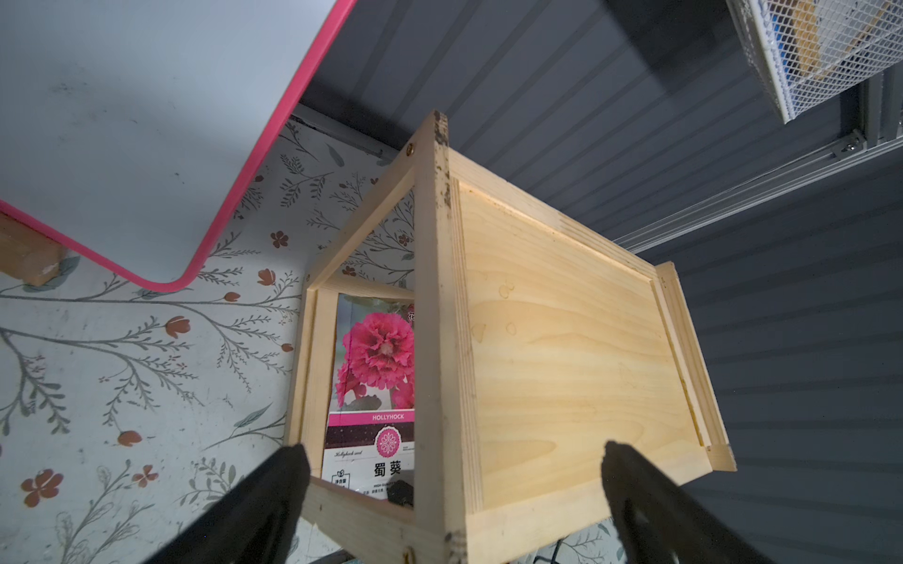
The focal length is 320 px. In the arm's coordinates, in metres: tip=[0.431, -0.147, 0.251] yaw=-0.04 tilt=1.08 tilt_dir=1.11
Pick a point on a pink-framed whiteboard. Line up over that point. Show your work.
Pink-framed whiteboard: pixel (152, 95)
Where the gripper would land: (436, 460)
Offset right in the picture ≈ -0.121 m
Offset up in the picture ≈ 0.150 m
Picture right, in the arm's axes = (cos(yaw), sin(yaw)) = (cos(-0.04), sin(-0.04)) = (0.999, -0.040)
Picture up, in the arm's axes = (-sin(yaw), cos(yaw)) = (0.040, 0.999)
Move = offset right * picture right + offset up * picture up = -0.121 * (0.999, -0.040) + 0.150 * (0.040, 0.999) = (-0.115, 0.155) m
Goal = tip + move = (0.431, -0.147) + (-0.115, 0.155) = (0.316, 0.008) m
Length of the move = sqrt((-0.115)^2 + 0.155^2) = 0.193 m
Lined up already (within 0.02 m)? 0.193 >= 0.02, so no
